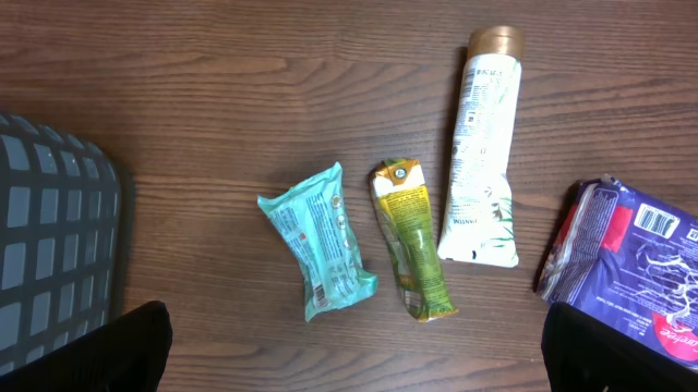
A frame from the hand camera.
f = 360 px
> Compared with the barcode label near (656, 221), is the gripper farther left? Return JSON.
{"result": true}
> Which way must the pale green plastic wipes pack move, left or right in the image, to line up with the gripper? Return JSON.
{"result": "right"}
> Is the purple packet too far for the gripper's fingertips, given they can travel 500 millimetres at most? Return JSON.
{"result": false}
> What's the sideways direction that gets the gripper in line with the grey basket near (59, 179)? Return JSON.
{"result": "left"}
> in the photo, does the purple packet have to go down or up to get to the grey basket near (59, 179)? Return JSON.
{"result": "up"}
